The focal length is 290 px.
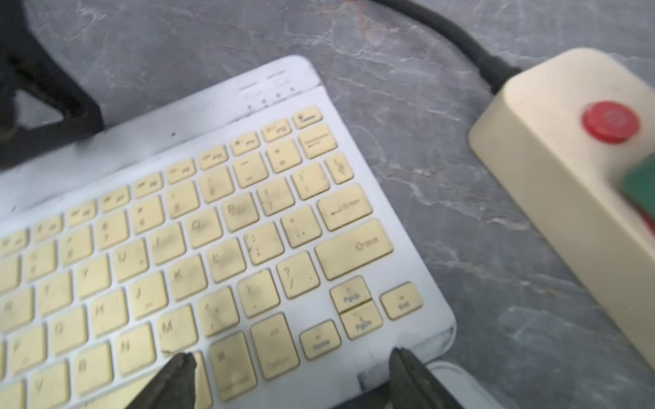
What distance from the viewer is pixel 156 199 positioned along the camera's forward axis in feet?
0.419

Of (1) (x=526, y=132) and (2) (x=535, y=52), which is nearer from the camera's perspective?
(1) (x=526, y=132)

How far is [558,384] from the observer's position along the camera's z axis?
0.107 m

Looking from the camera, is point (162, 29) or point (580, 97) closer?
point (580, 97)

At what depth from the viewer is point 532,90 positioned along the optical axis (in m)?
0.118

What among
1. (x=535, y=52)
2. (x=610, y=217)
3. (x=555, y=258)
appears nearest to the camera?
(x=610, y=217)

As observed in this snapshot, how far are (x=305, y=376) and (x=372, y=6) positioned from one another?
0.190 m

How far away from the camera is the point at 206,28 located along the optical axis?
174 mm

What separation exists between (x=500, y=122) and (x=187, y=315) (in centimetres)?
14.2

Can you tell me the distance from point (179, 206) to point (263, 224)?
41 mm

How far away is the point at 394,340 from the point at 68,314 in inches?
5.26

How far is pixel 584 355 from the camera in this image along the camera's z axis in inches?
4.35

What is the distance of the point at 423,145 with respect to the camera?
14.2 centimetres

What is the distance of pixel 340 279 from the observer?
0.116 meters

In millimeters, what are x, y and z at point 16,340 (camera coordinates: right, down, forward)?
(-131, 54, 105)

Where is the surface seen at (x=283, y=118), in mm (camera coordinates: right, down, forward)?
(-23, -41, 143)

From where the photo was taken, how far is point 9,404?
0.097 m

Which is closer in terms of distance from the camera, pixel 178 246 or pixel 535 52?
pixel 178 246

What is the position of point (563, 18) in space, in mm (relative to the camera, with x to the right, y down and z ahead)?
(125, -94, 172)

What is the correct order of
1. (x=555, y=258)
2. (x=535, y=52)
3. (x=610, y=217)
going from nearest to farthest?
1. (x=610, y=217)
2. (x=555, y=258)
3. (x=535, y=52)

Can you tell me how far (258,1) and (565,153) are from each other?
182mm

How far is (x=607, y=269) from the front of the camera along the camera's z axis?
0.355ft

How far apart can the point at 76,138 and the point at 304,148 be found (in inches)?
4.28
